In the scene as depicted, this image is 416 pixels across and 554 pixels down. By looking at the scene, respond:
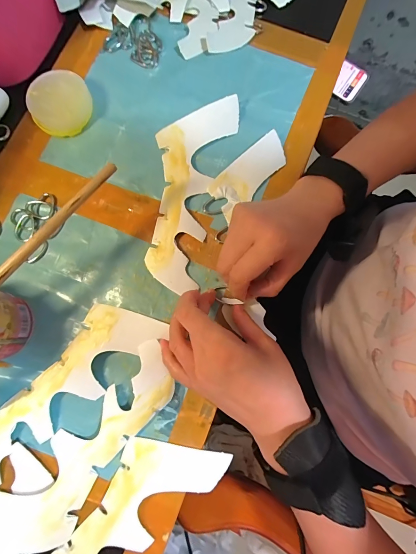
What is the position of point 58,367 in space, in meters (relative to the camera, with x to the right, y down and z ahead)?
(-0.140, 0.084, 0.270)

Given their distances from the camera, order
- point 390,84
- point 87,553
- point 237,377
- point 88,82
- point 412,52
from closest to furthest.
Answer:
point 237,377 < point 87,553 < point 88,82 < point 412,52 < point 390,84

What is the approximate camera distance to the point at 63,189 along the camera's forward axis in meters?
0.313

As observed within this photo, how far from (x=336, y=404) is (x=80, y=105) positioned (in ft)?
1.516

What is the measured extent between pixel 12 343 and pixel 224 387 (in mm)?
192

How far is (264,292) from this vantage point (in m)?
0.272

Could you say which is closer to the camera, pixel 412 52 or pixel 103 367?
pixel 103 367

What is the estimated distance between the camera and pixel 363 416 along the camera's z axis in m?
0.328

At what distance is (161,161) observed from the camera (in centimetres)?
32.1

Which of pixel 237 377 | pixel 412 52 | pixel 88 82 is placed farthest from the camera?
pixel 412 52

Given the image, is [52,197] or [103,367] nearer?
[103,367]

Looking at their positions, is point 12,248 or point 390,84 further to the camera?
point 390,84

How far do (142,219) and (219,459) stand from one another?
0.816 ft

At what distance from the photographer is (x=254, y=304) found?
29.6cm

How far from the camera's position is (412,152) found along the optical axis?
0.271 metres

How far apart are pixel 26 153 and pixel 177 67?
0.203 metres

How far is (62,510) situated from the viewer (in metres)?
0.249

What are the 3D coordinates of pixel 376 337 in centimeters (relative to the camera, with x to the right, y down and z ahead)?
(14.1, 5.1, 24.3)

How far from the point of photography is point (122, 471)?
0.261 m

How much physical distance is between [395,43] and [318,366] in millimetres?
1100

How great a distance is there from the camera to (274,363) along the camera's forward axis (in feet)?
0.762

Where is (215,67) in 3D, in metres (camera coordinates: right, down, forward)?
(0.009, -0.251, 0.347)

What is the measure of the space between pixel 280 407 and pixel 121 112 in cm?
34.7
